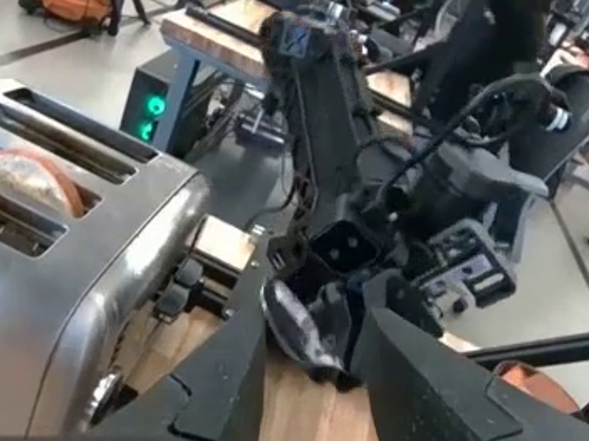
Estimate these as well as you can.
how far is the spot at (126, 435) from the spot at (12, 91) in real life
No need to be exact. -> I get 0.49 meters.
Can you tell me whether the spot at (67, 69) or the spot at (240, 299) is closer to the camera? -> The closer one is the spot at (240, 299).
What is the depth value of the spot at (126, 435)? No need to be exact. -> 0.06 meters or so.
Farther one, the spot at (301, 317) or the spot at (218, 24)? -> Looks like the spot at (218, 24).
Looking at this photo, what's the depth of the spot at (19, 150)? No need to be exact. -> Roughly 0.39 meters from the viewpoint.
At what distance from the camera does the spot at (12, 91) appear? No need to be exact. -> Roughly 0.47 meters.
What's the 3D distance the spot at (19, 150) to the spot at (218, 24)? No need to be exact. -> Close to 1.38 meters.
